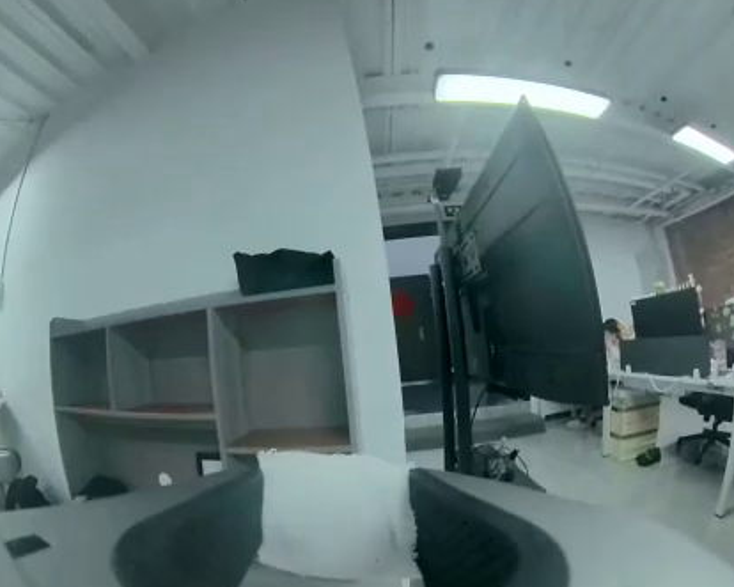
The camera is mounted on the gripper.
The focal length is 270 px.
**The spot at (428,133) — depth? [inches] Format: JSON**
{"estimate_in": 82.7}

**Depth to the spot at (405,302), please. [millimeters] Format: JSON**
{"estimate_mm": 3664}

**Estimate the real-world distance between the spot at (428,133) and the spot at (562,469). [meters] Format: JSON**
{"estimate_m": 3.018}

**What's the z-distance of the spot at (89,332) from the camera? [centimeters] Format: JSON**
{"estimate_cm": 47.5}

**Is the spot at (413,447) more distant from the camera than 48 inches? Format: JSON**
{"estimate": true}

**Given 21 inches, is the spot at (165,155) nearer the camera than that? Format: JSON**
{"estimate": false}

